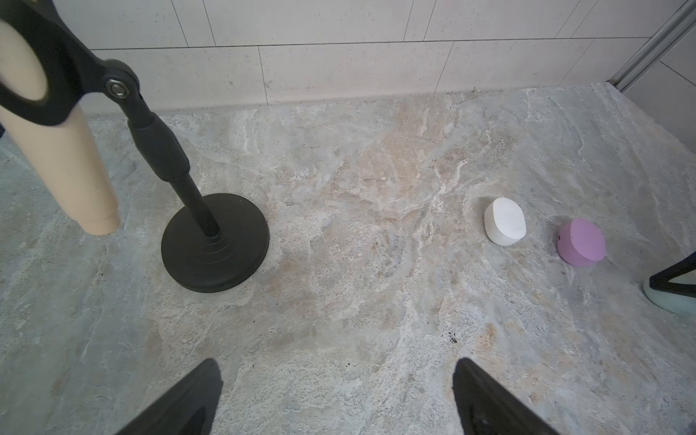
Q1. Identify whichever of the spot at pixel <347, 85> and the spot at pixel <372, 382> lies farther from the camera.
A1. The spot at pixel <347, 85>.

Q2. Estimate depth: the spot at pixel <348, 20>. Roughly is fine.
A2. 34 centimeters.

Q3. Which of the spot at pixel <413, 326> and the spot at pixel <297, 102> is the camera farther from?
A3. The spot at pixel <297, 102>.

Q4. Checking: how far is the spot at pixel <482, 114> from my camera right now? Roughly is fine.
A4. 42 centimeters.

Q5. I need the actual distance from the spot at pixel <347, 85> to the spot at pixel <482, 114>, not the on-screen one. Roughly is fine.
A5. 24 centimeters.

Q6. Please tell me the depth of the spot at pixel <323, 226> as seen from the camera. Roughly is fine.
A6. 29 centimeters.

